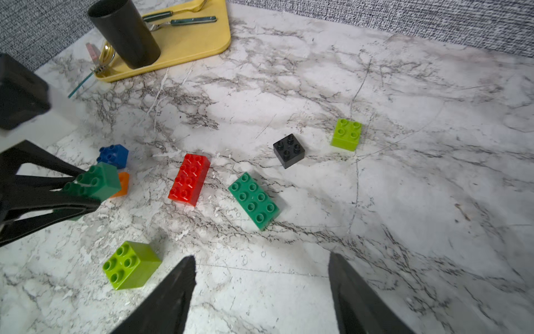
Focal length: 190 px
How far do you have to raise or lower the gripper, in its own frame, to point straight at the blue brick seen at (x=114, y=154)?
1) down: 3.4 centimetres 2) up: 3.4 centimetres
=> 1) down: 3.4 centimetres
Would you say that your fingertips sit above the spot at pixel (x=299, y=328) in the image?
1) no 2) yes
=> 2) yes
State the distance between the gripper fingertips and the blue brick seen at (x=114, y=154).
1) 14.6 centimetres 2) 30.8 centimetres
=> 2) 30.8 centimetres
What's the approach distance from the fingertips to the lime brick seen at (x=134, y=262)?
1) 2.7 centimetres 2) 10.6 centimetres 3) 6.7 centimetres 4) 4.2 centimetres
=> 3) 6.7 centimetres
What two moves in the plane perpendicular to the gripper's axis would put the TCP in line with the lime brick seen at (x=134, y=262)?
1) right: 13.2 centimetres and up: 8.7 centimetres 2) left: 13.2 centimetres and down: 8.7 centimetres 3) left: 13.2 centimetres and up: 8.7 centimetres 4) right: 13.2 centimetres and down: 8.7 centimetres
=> 2) left: 13.2 centimetres and down: 8.7 centimetres
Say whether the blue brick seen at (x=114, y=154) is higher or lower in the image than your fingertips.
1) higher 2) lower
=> 1) higher
